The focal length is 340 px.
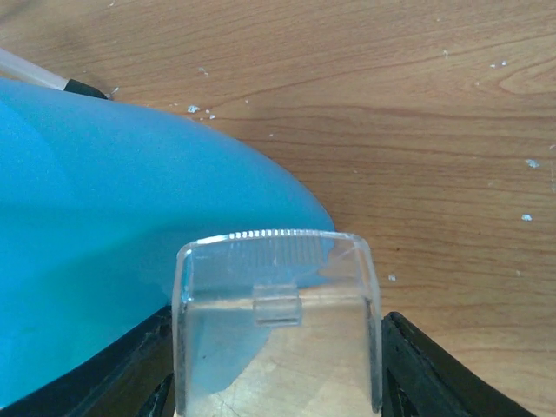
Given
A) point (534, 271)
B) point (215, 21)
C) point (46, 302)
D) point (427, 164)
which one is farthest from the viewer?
point (215, 21)

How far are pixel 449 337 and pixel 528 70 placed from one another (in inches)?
4.75

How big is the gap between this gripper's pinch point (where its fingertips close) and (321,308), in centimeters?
1.8

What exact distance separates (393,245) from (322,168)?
0.052m

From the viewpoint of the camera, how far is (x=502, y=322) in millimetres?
135

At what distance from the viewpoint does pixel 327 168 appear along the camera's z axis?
0.574ft

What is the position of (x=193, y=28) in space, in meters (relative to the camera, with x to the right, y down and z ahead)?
(-0.057, -0.120, 0.227)

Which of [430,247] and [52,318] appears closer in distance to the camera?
[52,318]

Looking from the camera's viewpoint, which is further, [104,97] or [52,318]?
[104,97]

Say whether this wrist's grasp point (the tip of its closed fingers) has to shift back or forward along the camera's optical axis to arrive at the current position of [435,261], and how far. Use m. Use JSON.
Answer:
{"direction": "forward", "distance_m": 0.053}

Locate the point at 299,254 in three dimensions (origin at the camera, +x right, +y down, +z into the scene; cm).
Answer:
(0.5, 1.2, 8.6)

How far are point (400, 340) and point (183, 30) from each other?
23.3 cm

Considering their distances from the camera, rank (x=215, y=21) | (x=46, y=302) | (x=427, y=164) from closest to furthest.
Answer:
(x=46, y=302) < (x=427, y=164) < (x=215, y=21)

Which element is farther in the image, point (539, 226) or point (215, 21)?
point (215, 21)

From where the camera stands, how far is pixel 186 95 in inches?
8.63

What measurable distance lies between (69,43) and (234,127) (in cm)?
18.9

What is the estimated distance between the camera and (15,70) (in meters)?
0.214

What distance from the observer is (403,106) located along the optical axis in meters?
0.165

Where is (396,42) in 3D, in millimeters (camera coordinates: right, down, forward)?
(61, -84, 172)

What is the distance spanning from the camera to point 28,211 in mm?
79

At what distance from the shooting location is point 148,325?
0.077m

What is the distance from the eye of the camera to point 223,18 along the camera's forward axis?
0.219m

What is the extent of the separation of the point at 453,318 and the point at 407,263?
2.9cm

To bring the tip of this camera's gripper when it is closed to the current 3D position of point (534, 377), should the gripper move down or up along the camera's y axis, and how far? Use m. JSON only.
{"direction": "down", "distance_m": 0.033}

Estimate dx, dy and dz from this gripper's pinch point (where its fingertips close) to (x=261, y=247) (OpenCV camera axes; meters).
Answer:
(-0.006, -0.022, -0.009)

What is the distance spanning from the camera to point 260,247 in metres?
0.086

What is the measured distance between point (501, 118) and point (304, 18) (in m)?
0.119
